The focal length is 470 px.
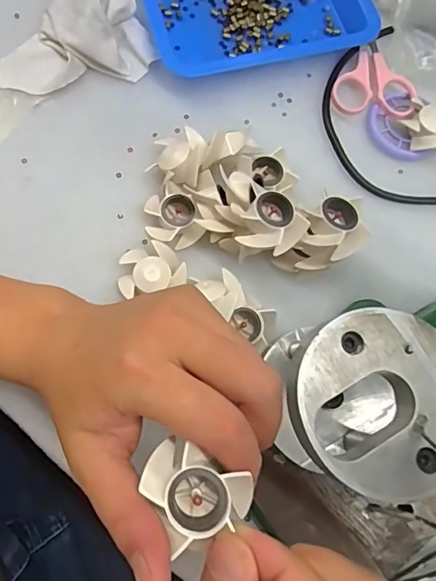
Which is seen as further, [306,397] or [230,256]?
[230,256]

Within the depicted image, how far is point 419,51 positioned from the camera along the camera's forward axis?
1.219ft

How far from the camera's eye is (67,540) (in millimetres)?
425

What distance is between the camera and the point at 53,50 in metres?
0.33

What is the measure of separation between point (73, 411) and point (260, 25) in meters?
0.32

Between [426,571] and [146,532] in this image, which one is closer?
[146,532]

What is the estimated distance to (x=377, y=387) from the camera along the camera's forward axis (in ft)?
0.92

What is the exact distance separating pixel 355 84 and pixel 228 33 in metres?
0.11

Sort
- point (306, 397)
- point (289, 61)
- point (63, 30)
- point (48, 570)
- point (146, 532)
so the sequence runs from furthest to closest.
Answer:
point (48, 570)
point (289, 61)
point (63, 30)
point (306, 397)
point (146, 532)

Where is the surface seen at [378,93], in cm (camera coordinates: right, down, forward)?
(12.0, -15.1, 35.6)

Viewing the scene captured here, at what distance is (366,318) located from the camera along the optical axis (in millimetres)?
217

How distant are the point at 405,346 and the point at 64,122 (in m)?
0.27

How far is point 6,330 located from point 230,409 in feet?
0.41

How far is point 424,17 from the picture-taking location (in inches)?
14.57

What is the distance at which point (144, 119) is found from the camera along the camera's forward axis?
1.094 feet

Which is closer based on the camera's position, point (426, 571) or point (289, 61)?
point (426, 571)

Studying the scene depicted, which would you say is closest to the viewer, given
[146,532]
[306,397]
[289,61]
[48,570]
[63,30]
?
[146,532]

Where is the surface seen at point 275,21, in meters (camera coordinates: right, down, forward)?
(0.046, -0.219, 0.364)

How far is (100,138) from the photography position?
327 millimetres

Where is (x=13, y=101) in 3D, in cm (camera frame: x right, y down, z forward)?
(-15.2, -14.1, 31.8)

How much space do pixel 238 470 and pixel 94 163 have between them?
0.23m

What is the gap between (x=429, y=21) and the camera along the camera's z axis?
1.214ft

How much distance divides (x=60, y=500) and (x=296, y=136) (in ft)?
1.23
